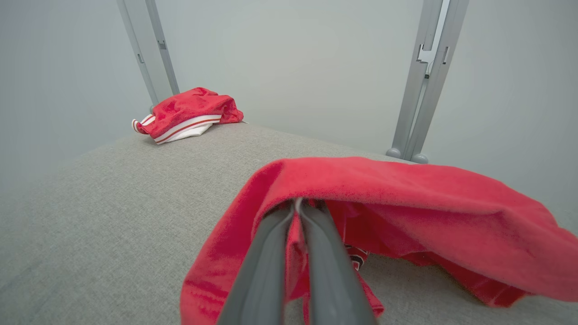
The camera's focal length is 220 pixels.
| the point at (x=479, y=289) depth (from camera) | 161 mm |
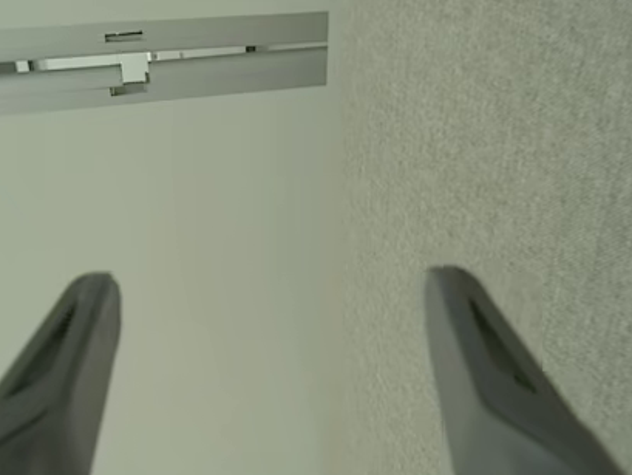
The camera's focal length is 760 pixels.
| the point at (x=220, y=262) depth (from camera) | 852 mm |
